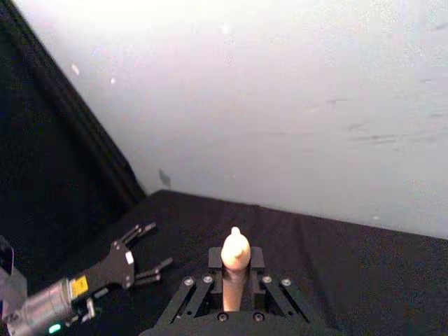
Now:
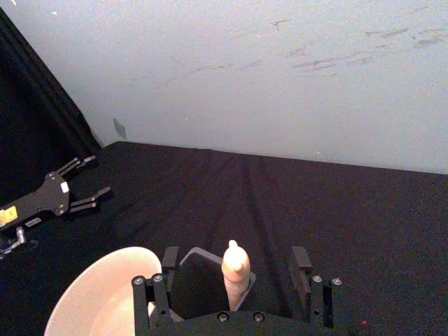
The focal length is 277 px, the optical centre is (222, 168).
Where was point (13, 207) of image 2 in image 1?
[83, 278]
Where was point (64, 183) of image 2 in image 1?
[129, 253]
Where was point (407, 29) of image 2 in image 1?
out of view
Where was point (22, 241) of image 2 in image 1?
[93, 313]
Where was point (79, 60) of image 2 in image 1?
[131, 119]
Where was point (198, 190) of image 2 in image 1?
hidden
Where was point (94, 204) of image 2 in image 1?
[158, 277]
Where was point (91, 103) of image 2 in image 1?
[138, 154]
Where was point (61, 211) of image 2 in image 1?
[128, 284]
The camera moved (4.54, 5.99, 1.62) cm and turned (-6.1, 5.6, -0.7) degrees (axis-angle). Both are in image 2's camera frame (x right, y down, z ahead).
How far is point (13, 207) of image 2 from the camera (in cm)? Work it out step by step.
Match in image 1: (83, 278)
Lens distortion: small
Corrected for the turn = (83, 278) rotated by (6.1, -5.6, 0.7) degrees = (52, 248)
Disparity in y = 248 - 207 = 41 px
Pixels from centre = 248 - 168 = 80 px
Depth = (focal length * move down - pixels from centre * move ahead) / disparity = (277 * 5.99 - 80 * 1.62) / 41 = (1659.23 - 129.6) / 41 = 1529.63 / 41 = 37.3 cm
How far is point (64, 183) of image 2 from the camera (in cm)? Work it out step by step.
Match in image 1: (129, 253)
Lens distortion: small
Corrected for the turn = (129, 253) rotated by (6.1, -5.6, 0.7) degrees = (100, 223)
Disparity in y = 223 - 183 = 40 px
Pixels from centre = 223 - 168 = 55 px
Depth = (focal length * move down - pixels from centre * move ahead) / disparity = (277 * 5.99 - 55 * 1.62) / 40 = (1659.23 - 89.1) / 40 = 1570.13 / 40 = 39.3 cm
